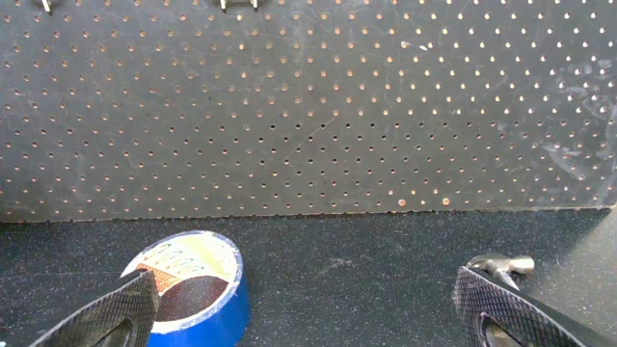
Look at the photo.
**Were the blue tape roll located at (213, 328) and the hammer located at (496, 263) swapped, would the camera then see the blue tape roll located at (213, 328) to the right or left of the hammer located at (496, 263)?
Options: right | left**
right

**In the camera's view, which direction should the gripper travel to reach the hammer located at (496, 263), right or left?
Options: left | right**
right

